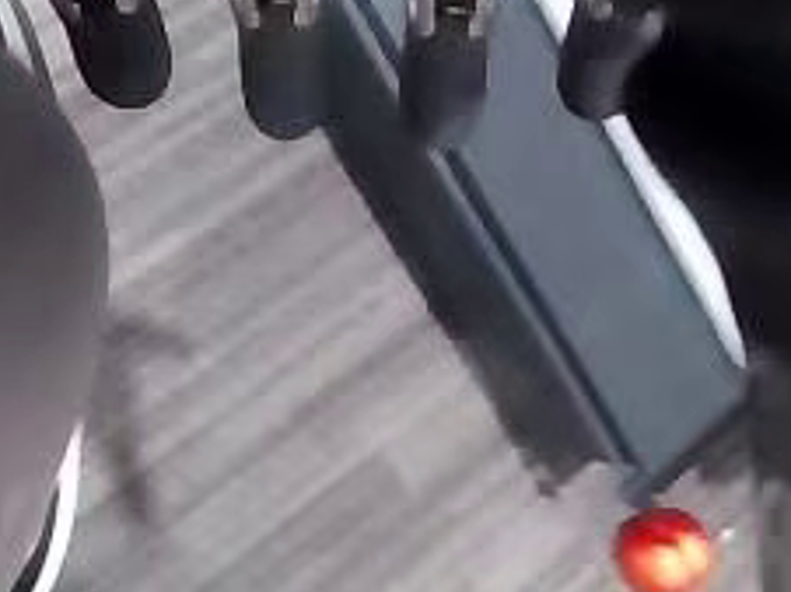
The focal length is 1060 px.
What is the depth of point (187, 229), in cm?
63.7
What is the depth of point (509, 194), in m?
0.549
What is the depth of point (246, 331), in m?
0.649
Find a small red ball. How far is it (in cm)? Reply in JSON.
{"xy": [663, 548], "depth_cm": 69.3}
